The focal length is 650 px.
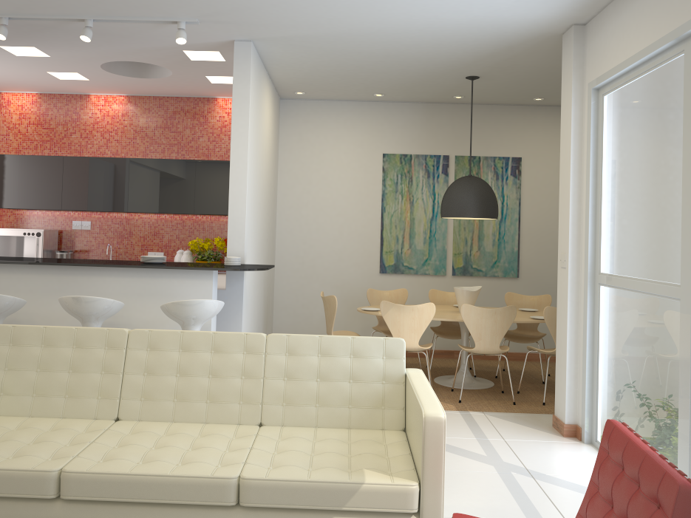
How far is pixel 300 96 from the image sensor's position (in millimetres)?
7997

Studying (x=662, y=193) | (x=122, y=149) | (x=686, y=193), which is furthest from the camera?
(x=122, y=149)

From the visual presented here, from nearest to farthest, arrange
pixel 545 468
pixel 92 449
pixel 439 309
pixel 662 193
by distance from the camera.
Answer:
pixel 92 449, pixel 662 193, pixel 545 468, pixel 439 309

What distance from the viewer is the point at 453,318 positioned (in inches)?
249

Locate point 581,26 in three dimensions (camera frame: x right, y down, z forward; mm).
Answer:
(1837, -1807, 5026)

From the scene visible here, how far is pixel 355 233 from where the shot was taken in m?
8.21

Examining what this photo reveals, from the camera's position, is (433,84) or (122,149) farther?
(122,149)

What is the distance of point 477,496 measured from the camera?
3.92 m

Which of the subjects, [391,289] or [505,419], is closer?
[505,419]

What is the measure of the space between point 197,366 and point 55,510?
1.02 metres

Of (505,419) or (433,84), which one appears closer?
(505,419)

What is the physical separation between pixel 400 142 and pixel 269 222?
2005mm

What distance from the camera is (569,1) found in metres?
4.55

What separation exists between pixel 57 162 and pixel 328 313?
3.95 meters

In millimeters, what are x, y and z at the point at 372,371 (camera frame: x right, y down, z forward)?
(147, 619, 3674)

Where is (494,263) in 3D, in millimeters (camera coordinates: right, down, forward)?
(1858, 51, 8206)

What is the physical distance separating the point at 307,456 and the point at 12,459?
4.37 ft

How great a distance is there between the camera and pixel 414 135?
8.17m

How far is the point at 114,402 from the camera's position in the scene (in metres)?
3.62

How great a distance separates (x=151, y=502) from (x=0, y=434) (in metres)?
0.99

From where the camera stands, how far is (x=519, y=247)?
8.22m

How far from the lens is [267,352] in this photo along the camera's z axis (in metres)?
3.69

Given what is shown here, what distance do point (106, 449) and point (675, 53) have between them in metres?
3.74
